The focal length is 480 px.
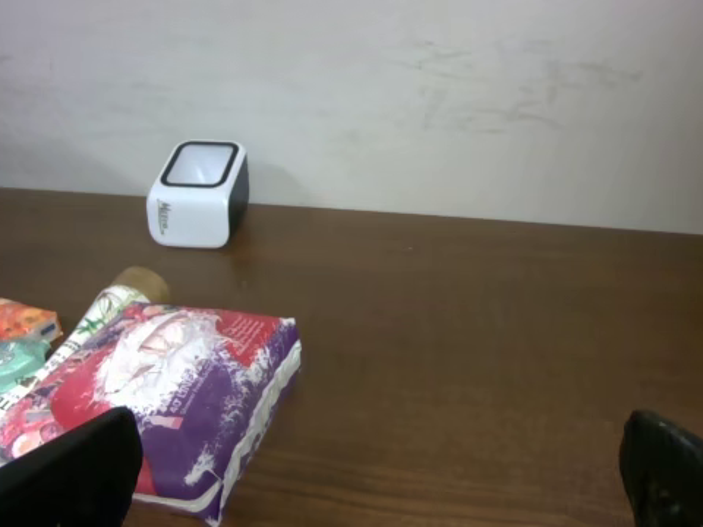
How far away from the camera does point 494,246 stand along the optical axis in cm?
54.5

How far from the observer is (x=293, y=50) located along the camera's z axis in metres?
0.554

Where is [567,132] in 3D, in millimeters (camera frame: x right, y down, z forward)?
(258, -156, 552)

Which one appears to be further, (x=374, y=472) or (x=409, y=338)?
(x=409, y=338)

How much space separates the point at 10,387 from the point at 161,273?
0.677ft

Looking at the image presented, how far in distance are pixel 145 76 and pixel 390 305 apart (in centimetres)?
42.3

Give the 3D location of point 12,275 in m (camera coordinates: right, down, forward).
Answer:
(-0.336, 0.012, 0.485)

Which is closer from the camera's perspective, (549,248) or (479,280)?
(479,280)

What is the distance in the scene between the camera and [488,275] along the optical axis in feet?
1.601

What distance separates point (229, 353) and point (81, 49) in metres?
0.506

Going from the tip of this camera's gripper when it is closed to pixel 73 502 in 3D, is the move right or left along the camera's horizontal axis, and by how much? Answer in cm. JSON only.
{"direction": "left", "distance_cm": 4.9}

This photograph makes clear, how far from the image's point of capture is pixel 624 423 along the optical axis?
0.315m

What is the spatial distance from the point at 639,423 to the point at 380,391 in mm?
268

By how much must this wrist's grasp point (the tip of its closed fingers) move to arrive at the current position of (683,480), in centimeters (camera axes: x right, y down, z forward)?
(4.9, 0.0, -2.2)

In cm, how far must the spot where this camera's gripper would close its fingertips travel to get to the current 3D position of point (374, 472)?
21.2

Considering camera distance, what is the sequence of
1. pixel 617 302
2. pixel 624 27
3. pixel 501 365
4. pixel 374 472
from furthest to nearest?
pixel 624 27
pixel 617 302
pixel 501 365
pixel 374 472

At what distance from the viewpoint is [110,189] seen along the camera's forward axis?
0.677 meters

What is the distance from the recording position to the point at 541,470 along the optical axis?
11.22 inches

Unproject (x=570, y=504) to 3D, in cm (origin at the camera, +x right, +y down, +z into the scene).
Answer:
(12.6, 13.8, 26.6)

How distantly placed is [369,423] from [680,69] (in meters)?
0.510

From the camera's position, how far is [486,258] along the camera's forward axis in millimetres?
520

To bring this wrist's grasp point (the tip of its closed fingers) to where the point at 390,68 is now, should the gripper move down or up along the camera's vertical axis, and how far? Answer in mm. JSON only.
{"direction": "up", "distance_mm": 261}

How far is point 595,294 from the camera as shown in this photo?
0.458 meters

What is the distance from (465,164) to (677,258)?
26.8cm

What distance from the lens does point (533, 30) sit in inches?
19.93

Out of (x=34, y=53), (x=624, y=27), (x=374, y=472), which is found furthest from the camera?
(x=34, y=53)

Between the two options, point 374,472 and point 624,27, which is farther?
point 624,27
